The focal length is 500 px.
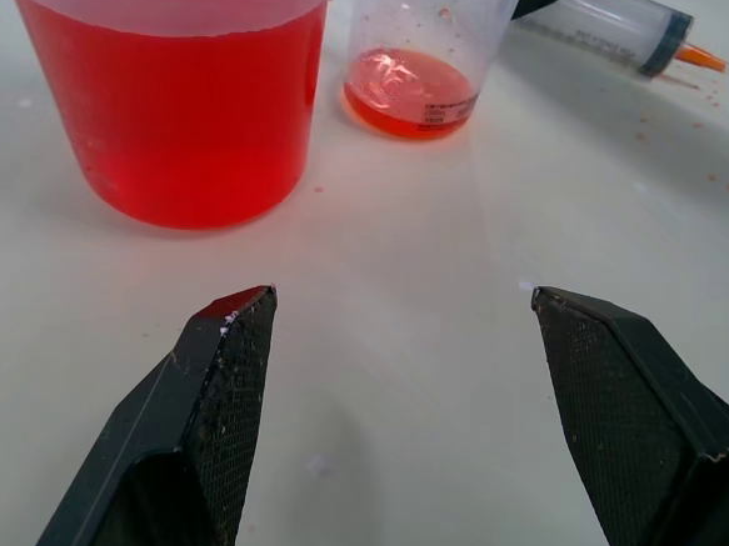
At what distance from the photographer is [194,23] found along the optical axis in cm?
11.2

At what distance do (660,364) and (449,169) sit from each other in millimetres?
151

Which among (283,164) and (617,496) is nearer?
(617,496)

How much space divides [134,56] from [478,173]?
14.1 cm

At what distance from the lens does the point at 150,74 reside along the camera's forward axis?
0.393ft

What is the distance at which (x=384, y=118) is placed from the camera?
0.699ft

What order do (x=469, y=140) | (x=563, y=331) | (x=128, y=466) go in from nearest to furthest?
(x=128, y=466) → (x=563, y=331) → (x=469, y=140)

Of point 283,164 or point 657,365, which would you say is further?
point 283,164

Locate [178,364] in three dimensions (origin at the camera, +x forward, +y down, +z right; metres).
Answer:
(0.068, 0.013, -0.026)

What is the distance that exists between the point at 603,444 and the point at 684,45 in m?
0.31

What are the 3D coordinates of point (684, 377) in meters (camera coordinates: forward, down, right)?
(0.067, 0.014, 0.044)

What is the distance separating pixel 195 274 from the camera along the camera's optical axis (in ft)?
0.51

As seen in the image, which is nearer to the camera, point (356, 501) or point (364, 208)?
point (356, 501)

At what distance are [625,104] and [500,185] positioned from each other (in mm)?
115

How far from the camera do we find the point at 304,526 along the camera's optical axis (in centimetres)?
11.0

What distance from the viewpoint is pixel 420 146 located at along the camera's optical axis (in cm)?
21.7

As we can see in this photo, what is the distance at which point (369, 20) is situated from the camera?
19.8 cm

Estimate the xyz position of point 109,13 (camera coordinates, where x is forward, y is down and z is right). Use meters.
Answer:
(0.108, -0.058, -0.057)

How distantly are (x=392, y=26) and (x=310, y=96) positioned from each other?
0.183ft

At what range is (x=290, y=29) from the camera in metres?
0.13

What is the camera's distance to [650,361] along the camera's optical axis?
7.0cm

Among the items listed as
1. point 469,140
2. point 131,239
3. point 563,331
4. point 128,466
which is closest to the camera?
point 128,466

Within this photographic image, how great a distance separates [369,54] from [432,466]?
0.16 meters
